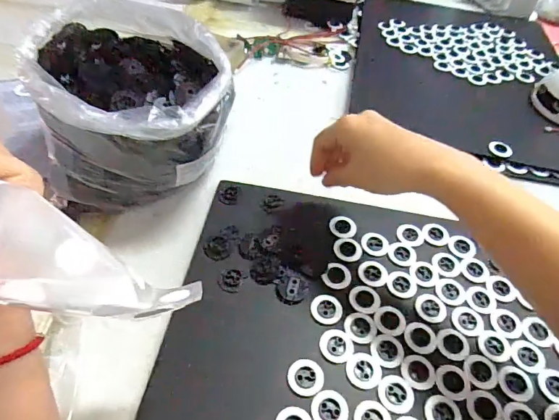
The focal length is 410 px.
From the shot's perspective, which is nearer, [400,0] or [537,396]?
[537,396]

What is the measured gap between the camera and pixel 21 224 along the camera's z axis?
206 millimetres

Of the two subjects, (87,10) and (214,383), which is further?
(87,10)

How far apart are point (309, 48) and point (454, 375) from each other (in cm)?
53.1

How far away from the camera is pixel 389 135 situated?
339mm

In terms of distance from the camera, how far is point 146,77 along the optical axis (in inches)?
16.10

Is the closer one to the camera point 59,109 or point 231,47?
point 59,109

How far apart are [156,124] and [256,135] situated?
206 mm

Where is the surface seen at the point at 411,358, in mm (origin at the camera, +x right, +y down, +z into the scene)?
(113, 128, 352)

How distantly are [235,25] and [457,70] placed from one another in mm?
366

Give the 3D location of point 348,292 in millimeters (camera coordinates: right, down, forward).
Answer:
(65, 78, 388)

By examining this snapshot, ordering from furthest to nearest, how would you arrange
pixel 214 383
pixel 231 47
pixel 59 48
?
pixel 231 47, pixel 59 48, pixel 214 383

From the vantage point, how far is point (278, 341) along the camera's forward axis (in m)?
0.35

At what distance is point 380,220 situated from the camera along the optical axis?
0.45 meters

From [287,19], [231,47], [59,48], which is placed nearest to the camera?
[59,48]

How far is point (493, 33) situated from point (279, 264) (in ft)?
2.06

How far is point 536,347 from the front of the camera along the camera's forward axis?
14.40 inches

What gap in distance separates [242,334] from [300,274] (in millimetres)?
80

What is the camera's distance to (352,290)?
0.39 metres

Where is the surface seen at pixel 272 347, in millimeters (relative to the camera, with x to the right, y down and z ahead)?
(-6, 117, 351)

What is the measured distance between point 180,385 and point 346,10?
70.1 cm

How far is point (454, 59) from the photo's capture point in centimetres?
66.5

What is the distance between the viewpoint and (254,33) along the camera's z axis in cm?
68.9
